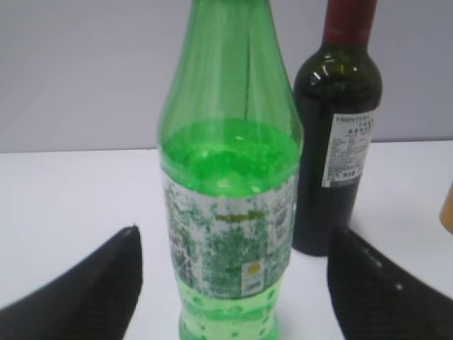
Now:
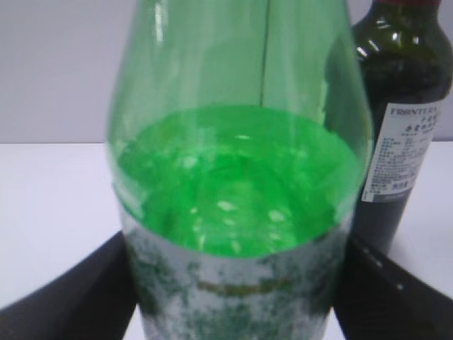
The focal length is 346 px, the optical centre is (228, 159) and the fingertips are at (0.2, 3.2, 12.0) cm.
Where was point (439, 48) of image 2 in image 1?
[369, 73]
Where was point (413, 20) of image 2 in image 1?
[350, 55]
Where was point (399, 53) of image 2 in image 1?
[341, 78]
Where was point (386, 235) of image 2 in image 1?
[344, 214]
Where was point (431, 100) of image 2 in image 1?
[366, 110]
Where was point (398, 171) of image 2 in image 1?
[346, 163]
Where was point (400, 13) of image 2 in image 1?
[341, 51]
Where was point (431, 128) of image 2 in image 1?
[367, 131]
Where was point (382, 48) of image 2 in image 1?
[330, 74]
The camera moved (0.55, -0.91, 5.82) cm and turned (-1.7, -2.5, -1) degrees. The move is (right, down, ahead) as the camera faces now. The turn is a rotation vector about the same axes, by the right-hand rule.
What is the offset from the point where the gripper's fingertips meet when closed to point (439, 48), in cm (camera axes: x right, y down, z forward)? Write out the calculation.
In image 1: (369, 73)
Lens distortion: small
With the camera's turn undone = (369, 73) rotated by (1.7, 2.5, 1) degrees = (390, 63)
Shift in x = 390 - 439 = -49 px
Pixels from centre = 390 - 228 = 162 px
Depth = (focal length × move right - pixels from centre × move ahead) / shift = (346 × 0.55 - 162 × 5.82) / (-49) = (190.3 - 942.84) / (-49) = -752.54 / (-49) = 15.4 cm
Right of the camera = (x - centre x) × depth / focal length = (439 - 228) × 15.4 / 346 = 9.4 cm
Down from the camera = (y - centre y) × depth / focal length = (48 - 159) × 15.4 / 346 = -4.9 cm
From the fingertips = (right, down, depth) - fingertips = (9.4, -4.9, 15.4) - (0.2, 3.2, 12.0) = (9.2, -8.1, 3.4) cm
Between the fingers? no
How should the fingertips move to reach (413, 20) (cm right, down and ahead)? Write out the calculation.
In image 1: (350, 55)
Lens distortion: small
With the camera's turn undone = (350, 55) rotated by (1.7, 2.5, 1) degrees = (370, 44)
Shift in x = 370 - 413 = -43 px
Pixels from centre = 370 - 228 = 142 px
Depth = (focal length × move right - pixels from centre × move ahead) / shift = (346 × 0.55 - 142 × 5.82) / (-43) = (190.3 - 826.44) / (-43) = -636.14 / (-43) = 14.8 cm
Right of the camera = (x - centre x) × depth / focal length = (413 - 228) × 14.8 / 346 = 7.9 cm
Down from the camera = (y - centre y) × depth / focal length = (20 - 159) × 14.8 / 346 = -5.9 cm
From the fingertips = (right, down, depth) - fingertips = (7.9, -5.9, 14.8) - (0.2, 3.2, 12.0) = (7.7, -9.1, 2.8) cm
Between the fingers? no
